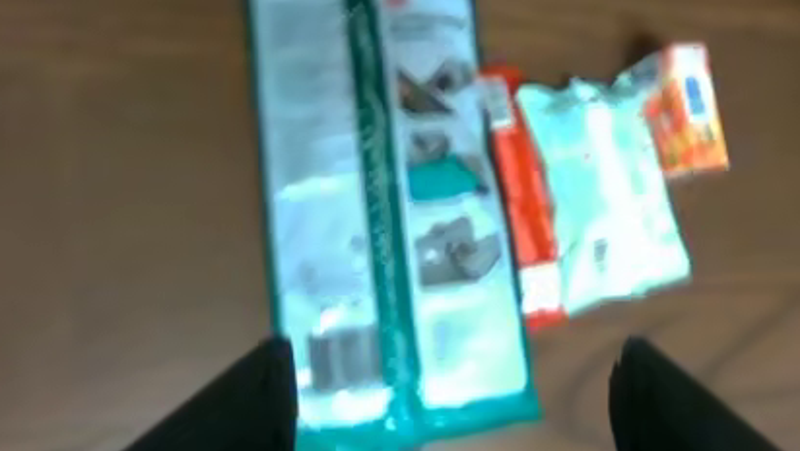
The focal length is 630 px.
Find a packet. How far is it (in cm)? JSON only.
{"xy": [391, 263], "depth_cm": 34.2}
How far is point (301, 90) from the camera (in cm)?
35.3
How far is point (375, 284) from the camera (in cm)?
33.8
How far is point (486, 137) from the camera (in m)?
0.376
